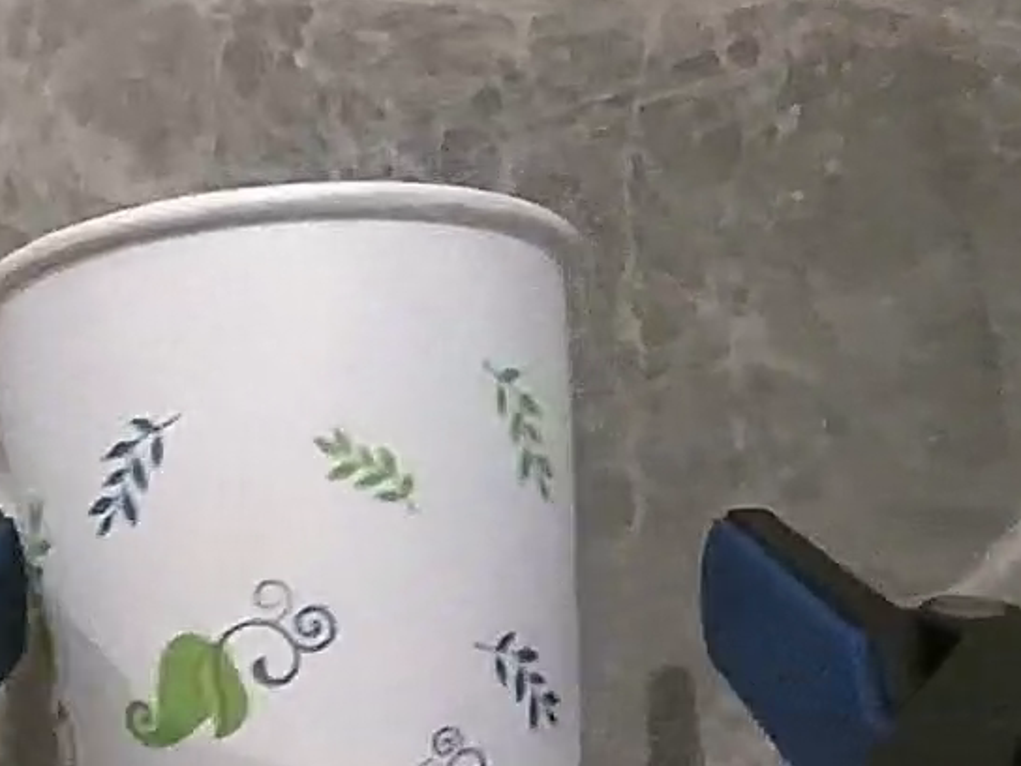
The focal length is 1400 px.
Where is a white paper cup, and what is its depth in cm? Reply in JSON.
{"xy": [289, 453], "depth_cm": 12.2}
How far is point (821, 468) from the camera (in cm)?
20.3
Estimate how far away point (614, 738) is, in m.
0.179
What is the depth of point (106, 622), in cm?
12.7
